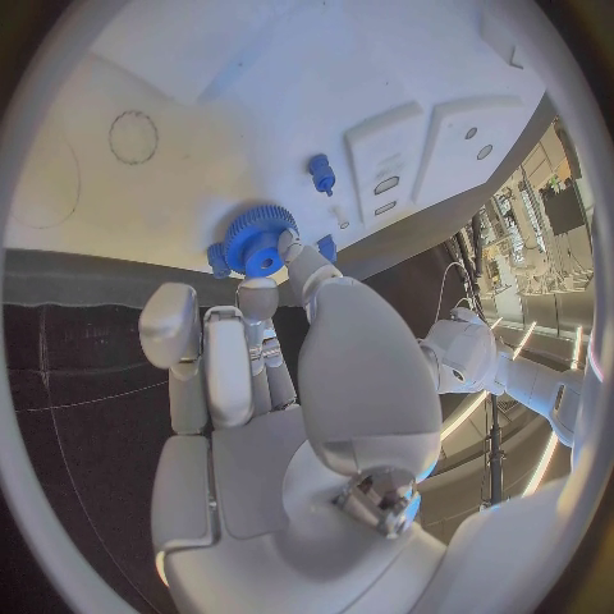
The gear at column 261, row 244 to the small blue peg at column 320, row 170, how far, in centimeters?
5.9 cm
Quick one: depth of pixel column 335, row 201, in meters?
0.142 m
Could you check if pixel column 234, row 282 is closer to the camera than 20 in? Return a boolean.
true
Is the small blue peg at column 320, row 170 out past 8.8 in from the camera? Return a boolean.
false
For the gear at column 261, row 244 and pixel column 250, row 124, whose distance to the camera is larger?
the gear at column 261, row 244
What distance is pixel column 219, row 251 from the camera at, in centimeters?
13.4 cm
